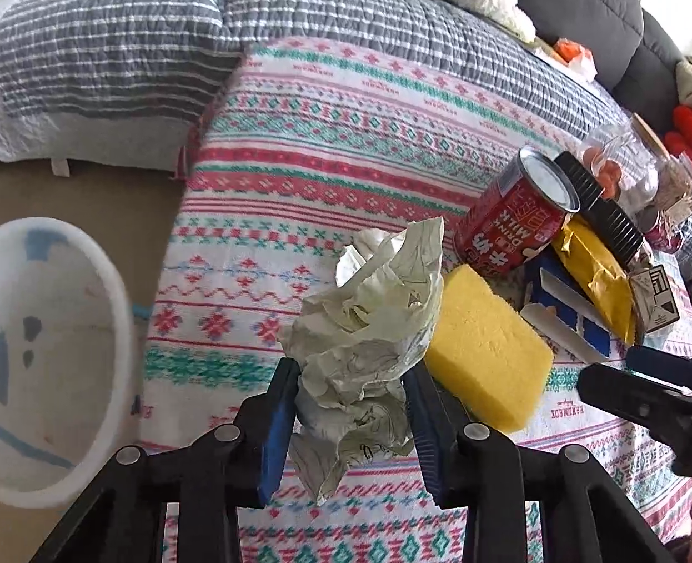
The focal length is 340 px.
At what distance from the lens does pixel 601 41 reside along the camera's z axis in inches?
24.60

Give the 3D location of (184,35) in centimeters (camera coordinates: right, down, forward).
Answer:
(-19.8, -29.7, 29.8)

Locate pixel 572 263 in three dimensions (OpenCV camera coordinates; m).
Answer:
(0.150, -0.012, 0.190)

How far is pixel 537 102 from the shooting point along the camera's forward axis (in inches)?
15.75

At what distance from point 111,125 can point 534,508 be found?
25.33 inches

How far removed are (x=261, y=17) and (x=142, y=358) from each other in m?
0.382

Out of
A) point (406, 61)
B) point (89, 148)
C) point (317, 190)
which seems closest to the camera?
point (317, 190)

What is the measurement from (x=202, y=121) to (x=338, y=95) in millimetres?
193

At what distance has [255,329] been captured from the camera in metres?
0.165

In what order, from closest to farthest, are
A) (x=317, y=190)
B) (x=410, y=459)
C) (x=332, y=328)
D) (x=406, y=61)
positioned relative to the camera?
(x=332, y=328)
(x=410, y=459)
(x=317, y=190)
(x=406, y=61)

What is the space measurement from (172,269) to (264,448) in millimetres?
133

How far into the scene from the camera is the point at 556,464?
0.203 ft

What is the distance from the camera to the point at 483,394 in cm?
15.4

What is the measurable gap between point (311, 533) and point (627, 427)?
0.888ft

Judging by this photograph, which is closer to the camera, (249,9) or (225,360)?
(225,360)

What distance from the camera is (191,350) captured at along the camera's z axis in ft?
0.500

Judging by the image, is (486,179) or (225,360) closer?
(225,360)

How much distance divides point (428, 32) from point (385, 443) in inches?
18.19

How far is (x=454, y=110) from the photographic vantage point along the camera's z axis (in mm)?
327

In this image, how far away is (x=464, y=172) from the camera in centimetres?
27.9

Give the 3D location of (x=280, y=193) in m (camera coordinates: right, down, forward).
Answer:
(-0.041, -0.056, 0.208)

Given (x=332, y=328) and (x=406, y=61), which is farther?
(x=406, y=61)

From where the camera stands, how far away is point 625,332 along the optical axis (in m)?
0.186
